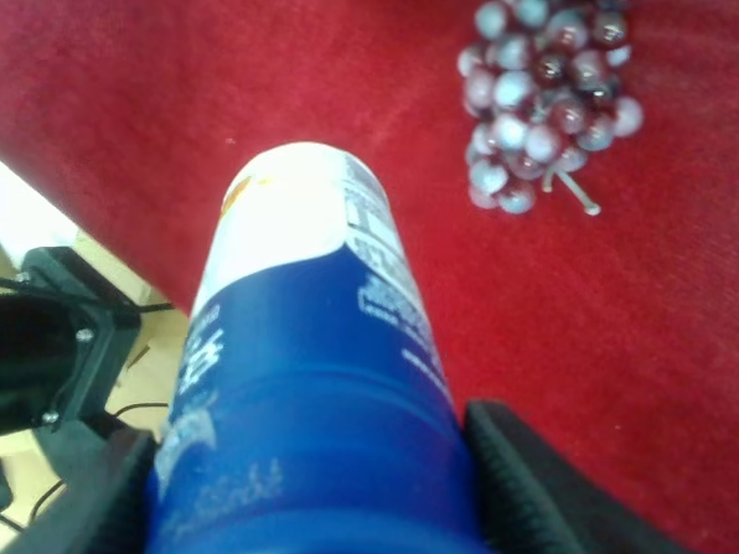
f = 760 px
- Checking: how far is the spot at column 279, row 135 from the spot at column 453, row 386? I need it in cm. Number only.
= 19.7
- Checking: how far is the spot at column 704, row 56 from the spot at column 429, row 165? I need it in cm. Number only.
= 15.3
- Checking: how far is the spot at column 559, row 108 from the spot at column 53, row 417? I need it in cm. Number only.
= 41.0
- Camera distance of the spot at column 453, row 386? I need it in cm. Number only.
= 45.4
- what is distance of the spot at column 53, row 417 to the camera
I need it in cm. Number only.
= 54.9
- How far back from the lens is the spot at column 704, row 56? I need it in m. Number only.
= 0.370
